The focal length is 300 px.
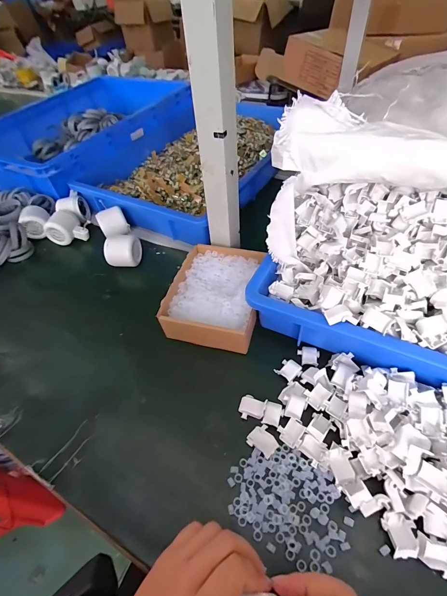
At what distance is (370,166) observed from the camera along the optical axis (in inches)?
12.00

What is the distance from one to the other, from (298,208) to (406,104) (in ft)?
0.690

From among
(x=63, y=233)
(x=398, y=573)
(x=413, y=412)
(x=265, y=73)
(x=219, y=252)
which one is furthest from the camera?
(x=265, y=73)

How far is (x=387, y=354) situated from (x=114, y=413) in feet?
1.173

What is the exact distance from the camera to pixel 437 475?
27.6 centimetres

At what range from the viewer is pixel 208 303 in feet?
1.469

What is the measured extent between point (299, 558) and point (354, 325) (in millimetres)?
239

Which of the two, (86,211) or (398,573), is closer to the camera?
(398,573)

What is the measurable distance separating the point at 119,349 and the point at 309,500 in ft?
1.051

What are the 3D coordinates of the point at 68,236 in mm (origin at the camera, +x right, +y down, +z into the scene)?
(-326, -130, 631)

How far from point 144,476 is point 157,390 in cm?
10.5

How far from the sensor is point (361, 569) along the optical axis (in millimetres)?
265

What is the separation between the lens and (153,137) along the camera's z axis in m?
0.848

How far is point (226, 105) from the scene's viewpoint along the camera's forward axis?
36.9cm

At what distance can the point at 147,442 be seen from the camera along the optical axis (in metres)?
0.366

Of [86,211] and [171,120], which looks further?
[171,120]

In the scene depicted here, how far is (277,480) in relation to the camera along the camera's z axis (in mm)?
318

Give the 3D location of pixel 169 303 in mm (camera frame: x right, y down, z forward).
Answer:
(-83, 8, 454)

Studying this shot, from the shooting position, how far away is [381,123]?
32.6 cm

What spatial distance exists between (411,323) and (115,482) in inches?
15.30

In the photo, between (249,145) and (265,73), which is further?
(265,73)

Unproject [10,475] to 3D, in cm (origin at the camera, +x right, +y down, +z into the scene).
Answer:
(-60.1, 50.0, 83.6)

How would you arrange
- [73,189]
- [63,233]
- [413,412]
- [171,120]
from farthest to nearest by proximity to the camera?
1. [171,120]
2. [73,189]
3. [63,233]
4. [413,412]
